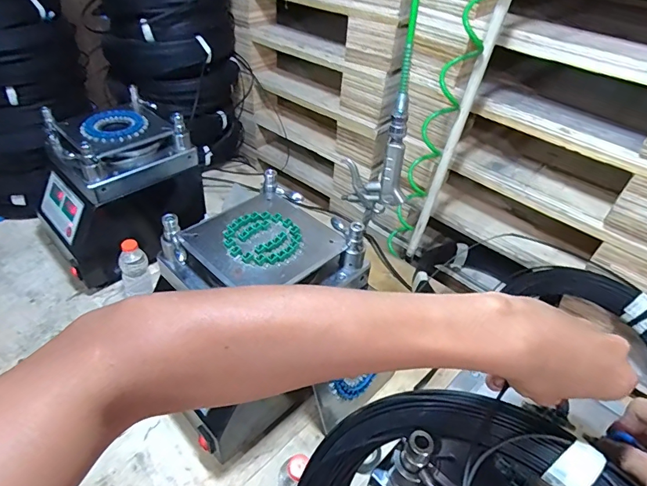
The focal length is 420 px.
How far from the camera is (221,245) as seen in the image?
537 mm

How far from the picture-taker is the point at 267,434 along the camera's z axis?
638mm

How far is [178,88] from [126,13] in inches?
8.22

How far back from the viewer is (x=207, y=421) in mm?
532

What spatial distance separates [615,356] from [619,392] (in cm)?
2.7

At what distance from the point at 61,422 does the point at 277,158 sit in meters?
1.18

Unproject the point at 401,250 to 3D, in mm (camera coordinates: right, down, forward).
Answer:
(193, 19, 1073)

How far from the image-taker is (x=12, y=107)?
0.85m

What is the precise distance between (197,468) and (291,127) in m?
0.93

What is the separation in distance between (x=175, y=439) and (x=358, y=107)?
31.04 inches

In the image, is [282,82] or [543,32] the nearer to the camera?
[543,32]

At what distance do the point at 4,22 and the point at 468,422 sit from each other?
3.214 feet

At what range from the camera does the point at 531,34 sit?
0.71m

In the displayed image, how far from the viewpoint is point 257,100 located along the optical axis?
127.5cm

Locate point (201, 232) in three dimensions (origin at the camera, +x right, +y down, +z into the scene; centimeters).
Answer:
(-16.7, -1.5, 56.2)

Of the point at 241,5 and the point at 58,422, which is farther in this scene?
the point at 241,5

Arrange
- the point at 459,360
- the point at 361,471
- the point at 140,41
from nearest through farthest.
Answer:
the point at 459,360, the point at 361,471, the point at 140,41

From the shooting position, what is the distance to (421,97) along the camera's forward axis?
882 mm

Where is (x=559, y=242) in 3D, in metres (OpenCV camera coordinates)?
(0.500, -0.001, 0.929)

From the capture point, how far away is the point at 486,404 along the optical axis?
1.125 ft

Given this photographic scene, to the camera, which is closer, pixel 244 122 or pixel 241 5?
pixel 241 5

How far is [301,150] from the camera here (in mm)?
1269

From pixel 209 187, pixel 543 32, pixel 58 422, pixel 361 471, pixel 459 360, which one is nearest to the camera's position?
pixel 58 422
